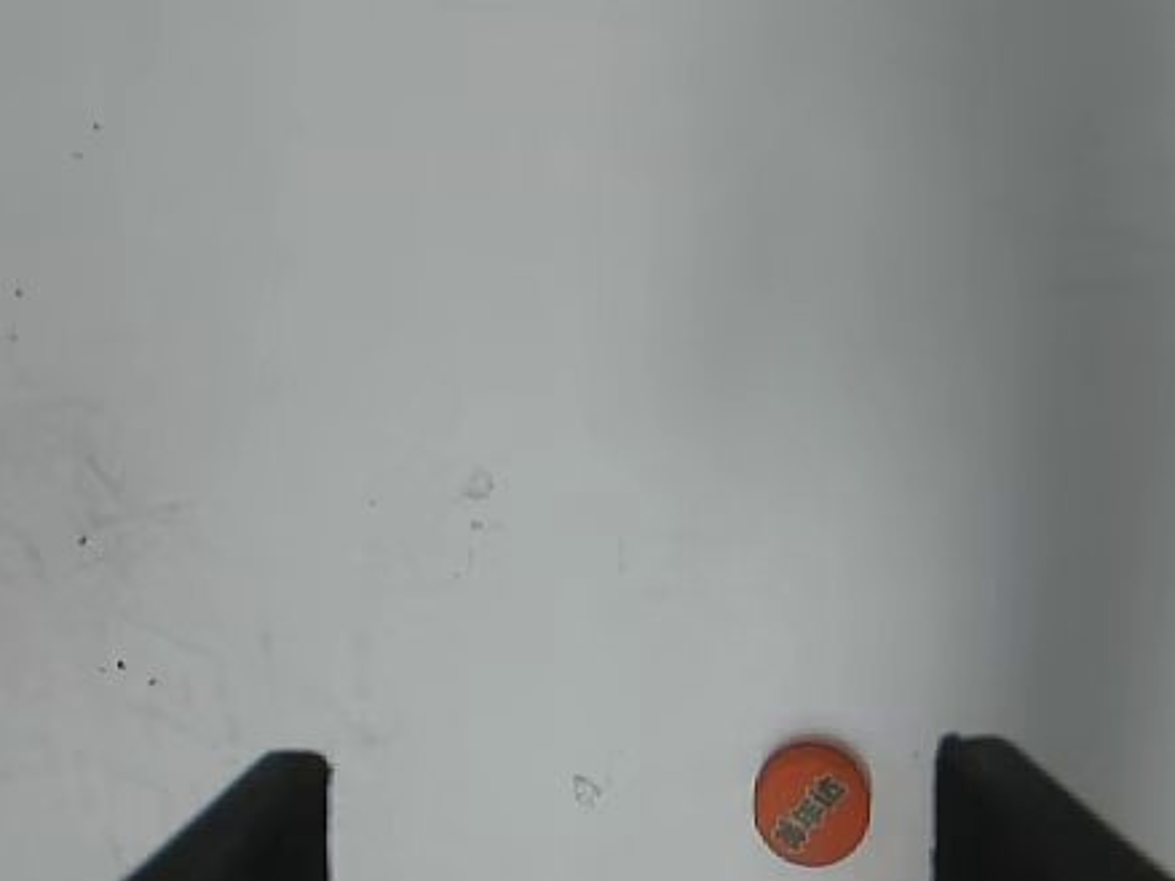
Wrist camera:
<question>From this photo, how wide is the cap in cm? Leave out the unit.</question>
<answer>3.0</answer>
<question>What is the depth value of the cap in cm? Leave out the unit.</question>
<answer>33.0</answer>
